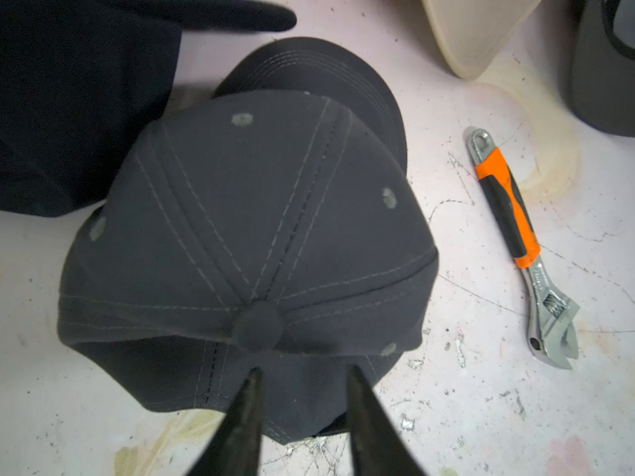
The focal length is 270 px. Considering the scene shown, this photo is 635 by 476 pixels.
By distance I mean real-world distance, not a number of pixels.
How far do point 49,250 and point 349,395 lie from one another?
0.625ft

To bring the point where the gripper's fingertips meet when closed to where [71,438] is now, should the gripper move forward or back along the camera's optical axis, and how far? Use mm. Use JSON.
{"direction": "forward", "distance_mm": 49}

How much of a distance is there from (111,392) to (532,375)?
1.018ft

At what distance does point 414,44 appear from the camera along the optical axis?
0.863ft

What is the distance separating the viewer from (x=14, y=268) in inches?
5.89

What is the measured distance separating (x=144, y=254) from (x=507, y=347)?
0.271 metres

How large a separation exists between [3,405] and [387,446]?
0.673ft

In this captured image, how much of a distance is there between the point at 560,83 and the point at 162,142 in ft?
1.368

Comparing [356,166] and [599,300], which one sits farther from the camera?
[599,300]

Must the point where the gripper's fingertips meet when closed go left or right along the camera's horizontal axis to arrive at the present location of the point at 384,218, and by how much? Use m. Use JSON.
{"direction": "right", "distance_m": 0.028}

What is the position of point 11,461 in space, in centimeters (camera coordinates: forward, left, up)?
(13.7, 16.3, -11.1)

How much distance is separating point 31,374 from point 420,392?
0.246 metres

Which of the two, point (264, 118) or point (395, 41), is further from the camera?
point (395, 41)

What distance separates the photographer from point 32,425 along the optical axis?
141 millimetres

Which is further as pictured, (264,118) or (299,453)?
(299,453)

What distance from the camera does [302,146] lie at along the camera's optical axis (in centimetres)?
9.2

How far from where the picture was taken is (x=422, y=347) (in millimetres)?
210

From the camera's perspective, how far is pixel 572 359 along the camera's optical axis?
9.75 inches

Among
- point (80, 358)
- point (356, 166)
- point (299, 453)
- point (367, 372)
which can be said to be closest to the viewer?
point (356, 166)

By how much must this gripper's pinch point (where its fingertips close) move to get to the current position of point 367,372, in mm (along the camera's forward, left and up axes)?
(34, -28, -12)

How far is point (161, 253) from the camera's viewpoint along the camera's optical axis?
0.083 meters

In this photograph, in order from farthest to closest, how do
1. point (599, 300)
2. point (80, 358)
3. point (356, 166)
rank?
point (599, 300) → point (80, 358) → point (356, 166)

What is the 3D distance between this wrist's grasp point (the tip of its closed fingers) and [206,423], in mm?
109

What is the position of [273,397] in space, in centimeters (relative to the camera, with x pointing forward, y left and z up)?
(12.6, 2.1, -7.0)

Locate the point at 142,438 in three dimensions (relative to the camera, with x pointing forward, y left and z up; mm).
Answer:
(154, 102, -110)

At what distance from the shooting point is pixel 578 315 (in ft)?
0.846

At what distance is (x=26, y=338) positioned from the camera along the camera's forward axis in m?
0.146
